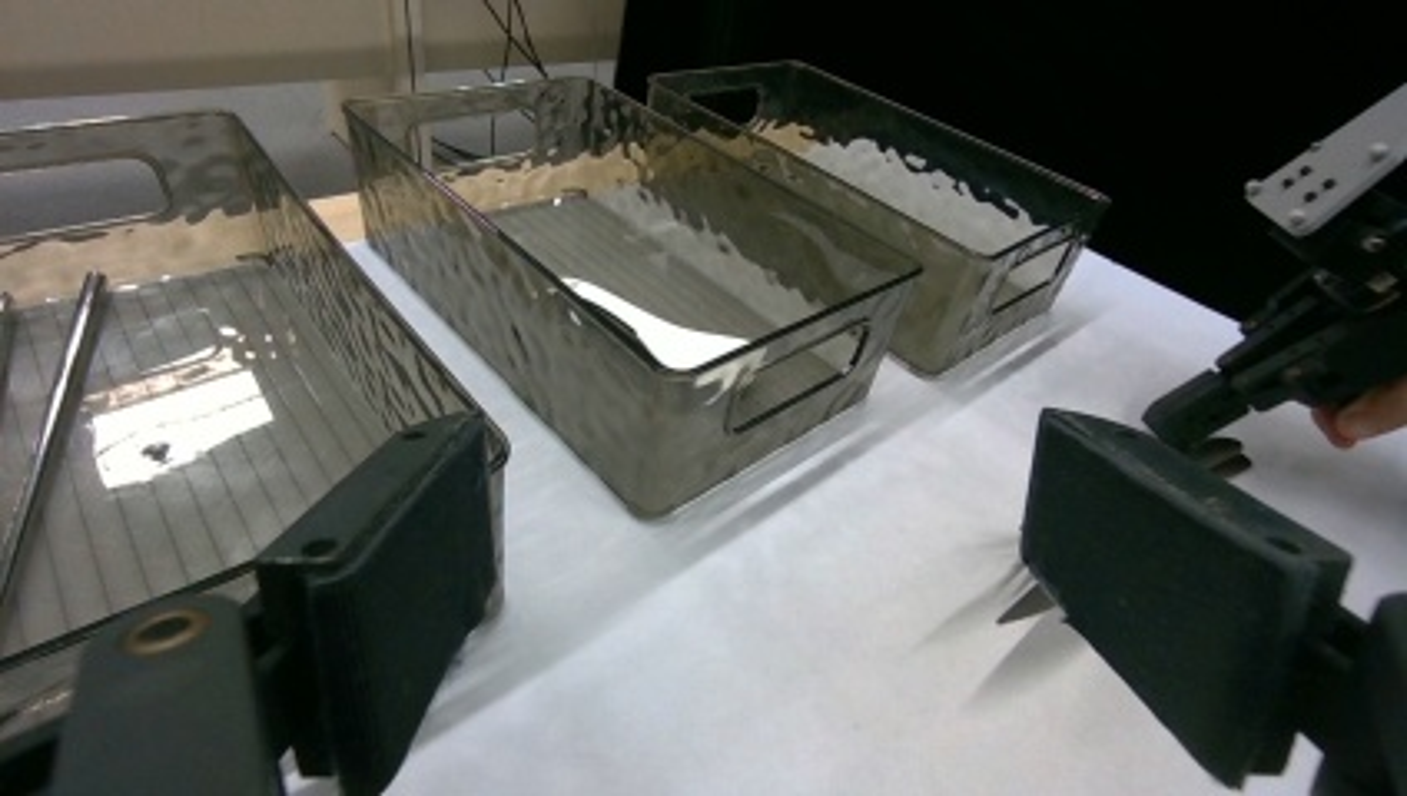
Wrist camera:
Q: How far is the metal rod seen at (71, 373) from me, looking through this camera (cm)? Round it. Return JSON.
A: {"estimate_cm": 29}
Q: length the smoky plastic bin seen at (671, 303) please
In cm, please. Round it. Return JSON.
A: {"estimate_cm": 27}
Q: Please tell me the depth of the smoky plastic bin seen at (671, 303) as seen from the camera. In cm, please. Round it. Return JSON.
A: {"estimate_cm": 40}
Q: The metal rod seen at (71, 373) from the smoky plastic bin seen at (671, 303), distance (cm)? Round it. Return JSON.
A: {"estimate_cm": 27}
